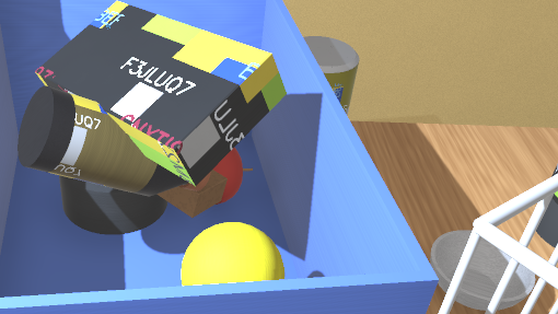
[request] What distance is the bowl located at <478, 272> from the camera at?
A) 33.0 centimetres
B) 56.4 centimetres
[reply] B
[request] Compute the depth of the bottle located at <88, 146> in camera coordinates.
A) 13.1 centimetres
B) 40.1 centimetres
C) 22.9 centimetres
[reply] B
[request] How far off is pixel <489, 219> from whoever took this picture?
A) 27.8 centimetres
B) 42.7 centimetres
[reply] A
